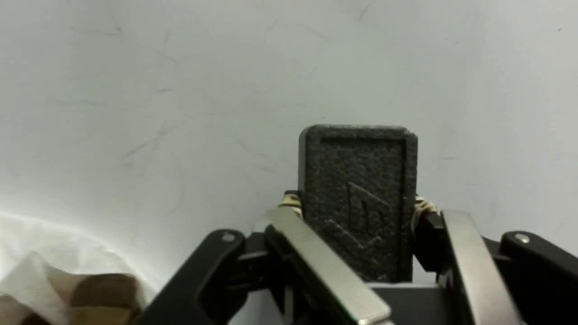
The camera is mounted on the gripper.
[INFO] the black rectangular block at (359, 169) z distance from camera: 5.6 in
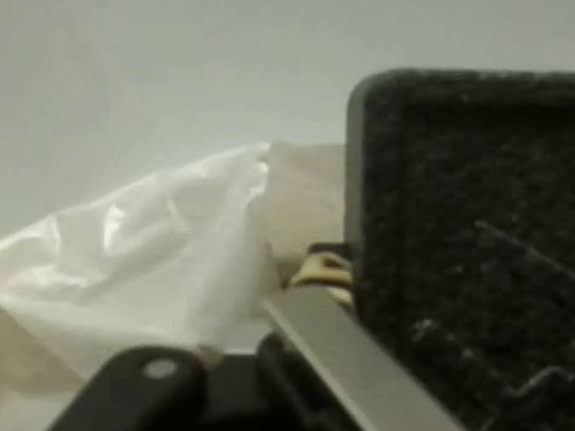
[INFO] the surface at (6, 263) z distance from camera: 7.9 in
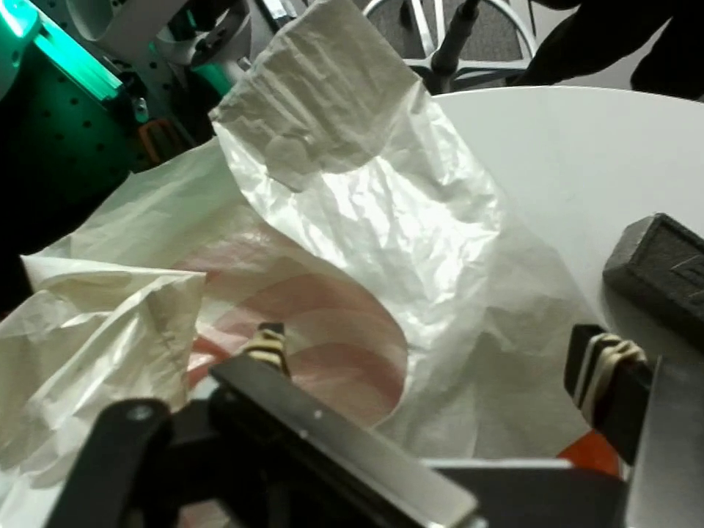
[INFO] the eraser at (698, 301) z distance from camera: 12.9 in
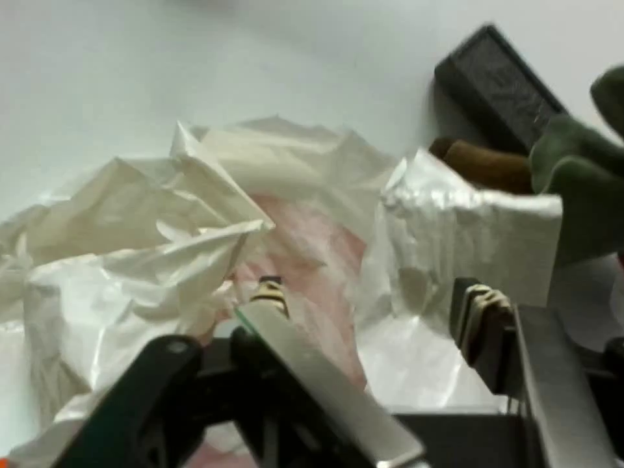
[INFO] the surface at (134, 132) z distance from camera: 13.6 in
